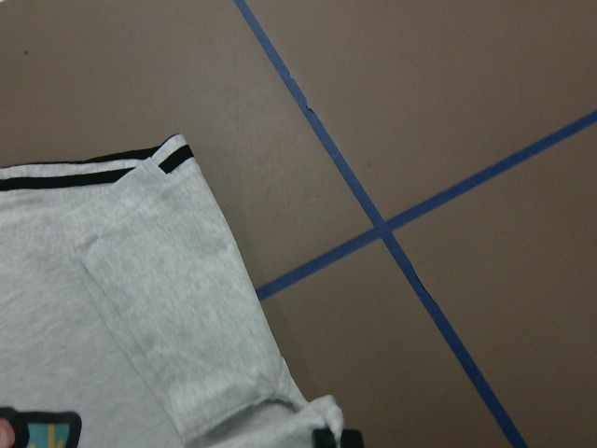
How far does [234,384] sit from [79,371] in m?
0.112

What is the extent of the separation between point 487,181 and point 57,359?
1.205ft

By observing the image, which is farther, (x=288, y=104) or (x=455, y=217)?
(x=288, y=104)

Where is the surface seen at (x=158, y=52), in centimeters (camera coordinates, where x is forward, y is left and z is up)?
(41.7, 13.7, 16.4)

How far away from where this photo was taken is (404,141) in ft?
1.275

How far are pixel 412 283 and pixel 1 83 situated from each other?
0.408m

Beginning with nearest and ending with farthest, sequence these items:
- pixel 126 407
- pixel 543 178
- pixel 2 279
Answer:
1. pixel 126 407
2. pixel 2 279
3. pixel 543 178

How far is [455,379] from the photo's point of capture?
1.031 feet

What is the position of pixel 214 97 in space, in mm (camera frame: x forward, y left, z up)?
(400, 79, 116)

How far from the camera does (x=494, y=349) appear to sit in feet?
1.060

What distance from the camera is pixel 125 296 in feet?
1.025

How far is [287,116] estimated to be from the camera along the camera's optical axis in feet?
1.300

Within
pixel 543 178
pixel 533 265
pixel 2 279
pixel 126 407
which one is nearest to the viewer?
pixel 126 407

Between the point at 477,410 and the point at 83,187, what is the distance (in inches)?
13.59

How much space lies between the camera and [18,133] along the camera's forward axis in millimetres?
376

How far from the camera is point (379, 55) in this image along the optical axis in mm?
428

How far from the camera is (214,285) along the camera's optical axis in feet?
1.027

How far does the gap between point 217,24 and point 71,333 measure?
316mm

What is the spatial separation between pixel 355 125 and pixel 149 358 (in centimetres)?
25.9

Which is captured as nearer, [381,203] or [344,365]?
[344,365]

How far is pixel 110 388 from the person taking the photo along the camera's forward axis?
11.75 inches

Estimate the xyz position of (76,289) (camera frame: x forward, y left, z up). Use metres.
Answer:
(0.321, 0.166, -0.050)

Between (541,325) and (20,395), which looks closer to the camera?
(20,395)
